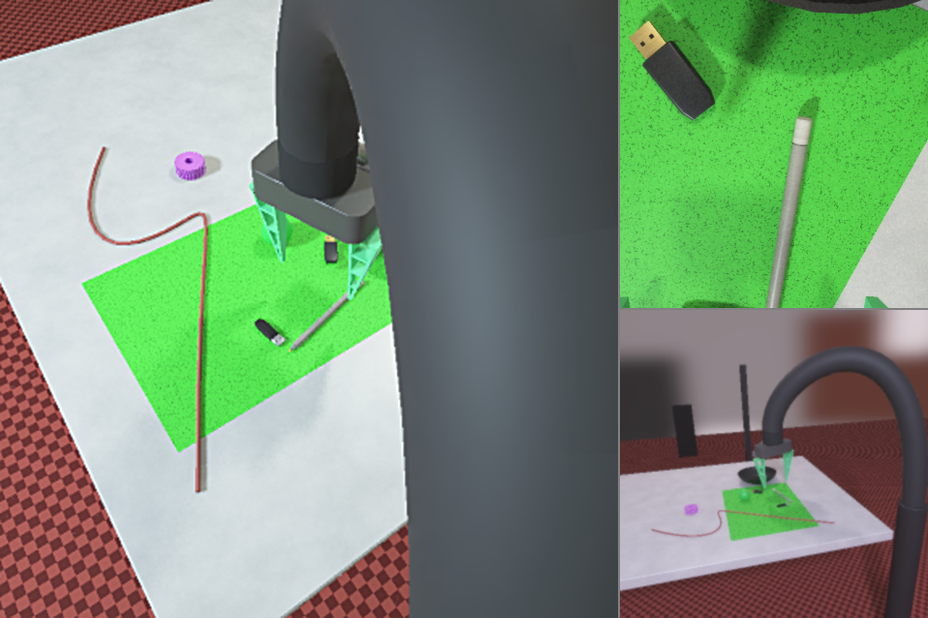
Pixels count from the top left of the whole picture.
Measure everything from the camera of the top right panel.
The pen at (786, 217) is at a depth of 152 mm.
Between the plug at (672, 72) and pixel (911, 182), the one more in the foreground is the plug at (672, 72).
The camera sees pixel (799, 36) at a depth of 135 mm.
The camera sees pixel (709, 214) at a depth of 154 mm.
The Euclidean distance from the pen at (786, 217) to the plug at (672, 72) measures 94 mm.
Pixel (867, 58) lies at roughly 143 mm from the camera.
The camera is separated from pixel (743, 159) by 148 mm.
Pixel (838, 146) is at a depth of 154 mm.
